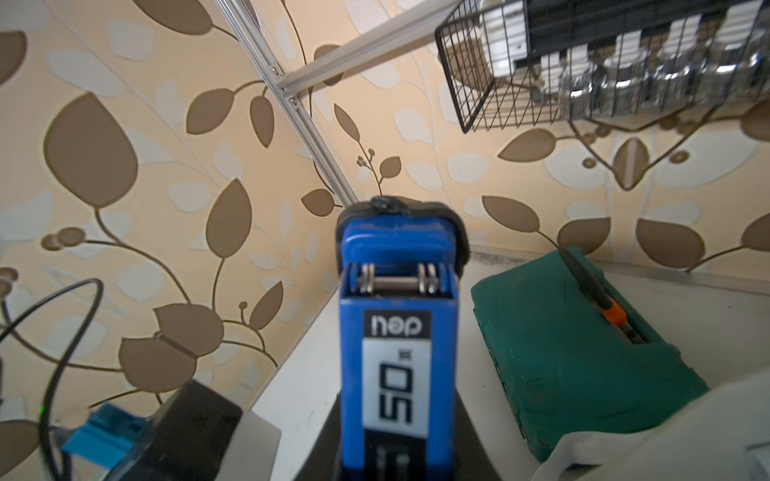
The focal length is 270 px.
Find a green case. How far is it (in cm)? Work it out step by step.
Position in the image: (583, 353)
Endpoints: (499, 379), (646, 322)
Span in the image = √((646 - 499)² + (379 - 322)²) = 158 px
True span ≈ 20.0 cm
Distance from the camera = focal length × true span / span in the image = 270 × 20.0 / 158 = 34.2 cm
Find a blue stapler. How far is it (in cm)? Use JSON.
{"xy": [396, 334], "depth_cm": 5.3}
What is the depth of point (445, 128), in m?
0.475
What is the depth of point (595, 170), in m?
0.390
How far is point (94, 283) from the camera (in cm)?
42.6
